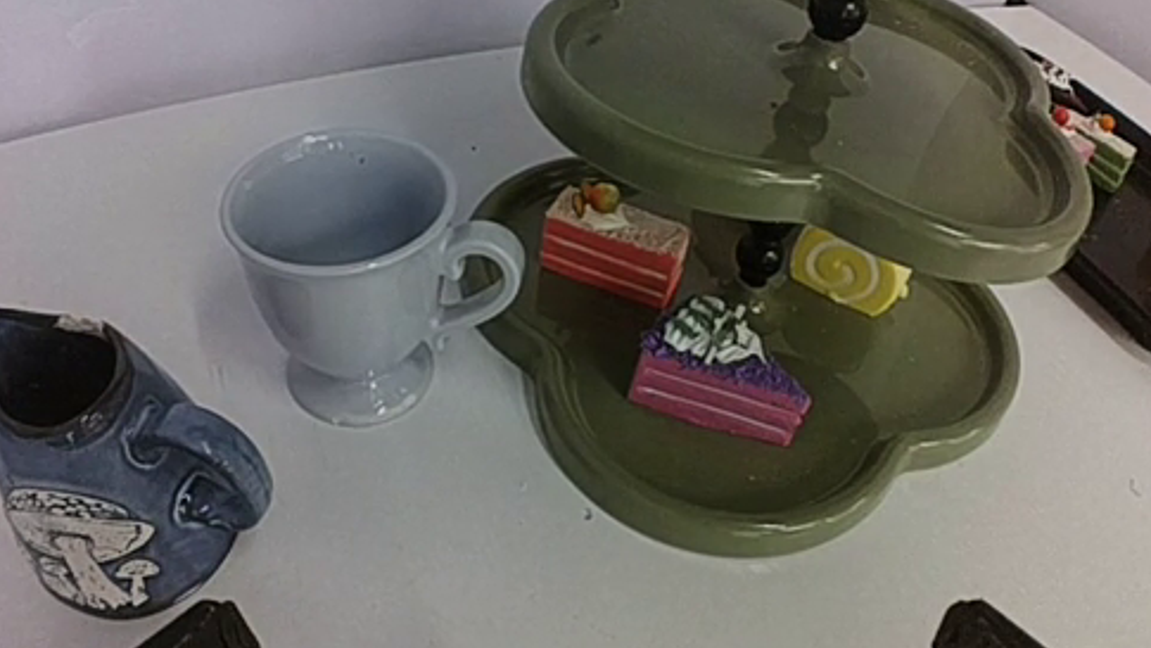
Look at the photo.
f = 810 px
Pushed sideways the short way to the frame's border, which border does the stand at pixel (812,93) hit, right or left?
Right.
Which side edge of the frame is the stand at pixel (812,93) farthest from: left or right?
Left.
